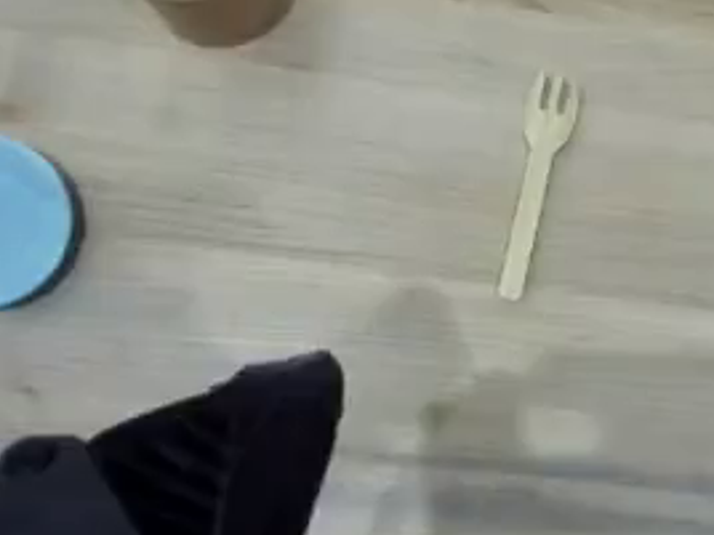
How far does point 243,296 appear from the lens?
474 millimetres

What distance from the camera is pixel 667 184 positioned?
45.9 cm

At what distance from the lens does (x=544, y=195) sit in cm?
46.3

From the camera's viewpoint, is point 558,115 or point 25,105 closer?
point 558,115

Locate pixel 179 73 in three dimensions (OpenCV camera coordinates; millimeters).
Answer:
(-81, -92, 491)

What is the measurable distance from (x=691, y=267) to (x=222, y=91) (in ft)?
0.784

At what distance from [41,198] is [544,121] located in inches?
9.21

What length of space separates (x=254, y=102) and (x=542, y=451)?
21.5 cm

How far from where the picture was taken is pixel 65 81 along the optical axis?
49.7 cm

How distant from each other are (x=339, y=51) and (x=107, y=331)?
17.0cm

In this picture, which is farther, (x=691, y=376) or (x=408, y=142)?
(x=408, y=142)

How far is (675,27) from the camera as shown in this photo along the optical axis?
46.8 cm

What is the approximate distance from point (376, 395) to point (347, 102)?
0.141m

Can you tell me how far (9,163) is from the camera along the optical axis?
48.7 centimetres

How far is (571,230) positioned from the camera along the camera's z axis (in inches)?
18.15

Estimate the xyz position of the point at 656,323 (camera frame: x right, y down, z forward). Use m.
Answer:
(0.143, 0.027, 0.451)

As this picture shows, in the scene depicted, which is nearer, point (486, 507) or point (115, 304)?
point (486, 507)

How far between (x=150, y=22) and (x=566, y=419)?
27.3cm

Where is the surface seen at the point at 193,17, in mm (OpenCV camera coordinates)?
(-69, -110, 456)

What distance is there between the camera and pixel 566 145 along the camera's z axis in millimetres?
466

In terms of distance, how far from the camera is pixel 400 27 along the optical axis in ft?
1.583
